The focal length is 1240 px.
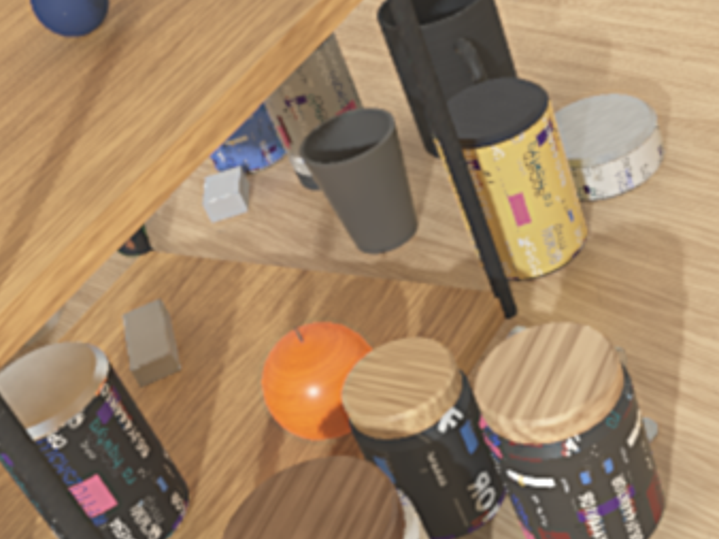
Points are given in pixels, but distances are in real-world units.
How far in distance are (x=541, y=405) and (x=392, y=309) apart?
0.825ft

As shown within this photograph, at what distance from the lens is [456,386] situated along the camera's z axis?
0.60 m

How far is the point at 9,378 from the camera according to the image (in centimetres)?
66.7

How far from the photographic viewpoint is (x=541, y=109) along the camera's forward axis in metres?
0.73

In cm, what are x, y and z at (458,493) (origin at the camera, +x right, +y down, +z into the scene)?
(5.0, 11.2, 61.6)

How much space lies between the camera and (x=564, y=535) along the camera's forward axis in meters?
0.58

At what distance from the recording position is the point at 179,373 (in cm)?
81.1

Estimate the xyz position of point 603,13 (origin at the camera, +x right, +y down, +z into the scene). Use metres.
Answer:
(0.204, -0.213, 1.035)

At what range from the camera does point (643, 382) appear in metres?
0.68

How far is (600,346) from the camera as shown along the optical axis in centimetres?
56.1

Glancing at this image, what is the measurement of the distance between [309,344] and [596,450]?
195 mm

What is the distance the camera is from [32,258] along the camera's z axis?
0.49 metres
